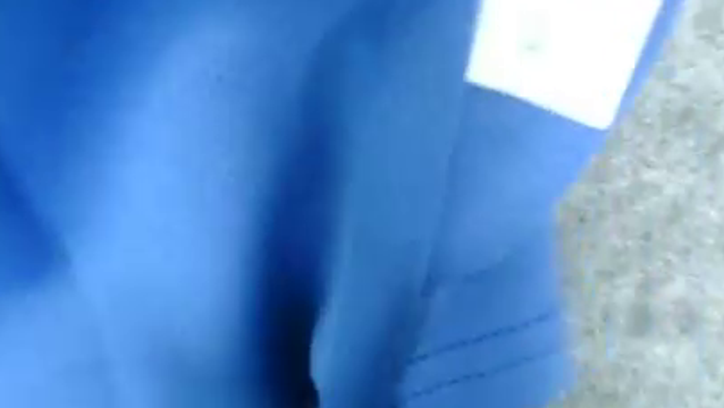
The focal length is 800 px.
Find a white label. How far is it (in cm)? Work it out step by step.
Position in the image: (565, 33)
Edge pixels: (479, 12), (636, 62)
Size in pixels = √((636 - 479)² + (62 - 12)²) = 165 px
Actual size ≈ 3.1 cm
Depth = focal length × actual size / size in pixels = 800 × 3.1 / 165 = 15.0 cm
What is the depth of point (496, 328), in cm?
14.9
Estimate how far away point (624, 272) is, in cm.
15.6
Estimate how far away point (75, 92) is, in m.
0.15
